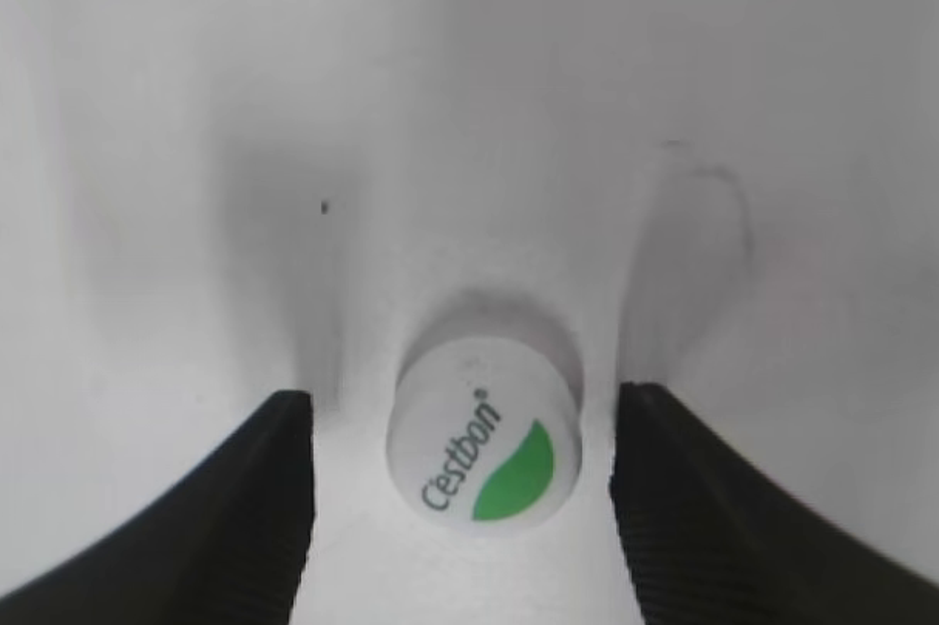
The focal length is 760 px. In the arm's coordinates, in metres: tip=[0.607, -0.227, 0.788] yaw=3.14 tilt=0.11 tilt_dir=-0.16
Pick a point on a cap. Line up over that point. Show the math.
Cap: pixel (484, 446)
Going straight down, the gripper lands at: (465, 444)
Gap right in the picture ≈ 0.004 m
Gap up in the picture ≈ 0.006 m
Picture right, in the arm's axes = (cos(yaw), sin(yaw)) = (cos(3.14), sin(3.14)) = (-1.000, 0.002)
Picture up, in the arm's axes = (-sin(yaw), cos(yaw)) = (-0.002, -1.000)
Move = gap right · picture right + gap up · picture up = 0.004 · (-1.000, 0.002) + 0.006 · (-0.002, -1.000) = (-0.004, -0.006) m
Target = tip + move = (0.607, -0.227) + (-0.004, -0.006) = (0.603, -0.233) m
Length of the move = √((-0.004)² + (-0.006)²) = 0.007 m
Lined up before moving (within 0.02 m)? 0.007 < 0.02, so yes
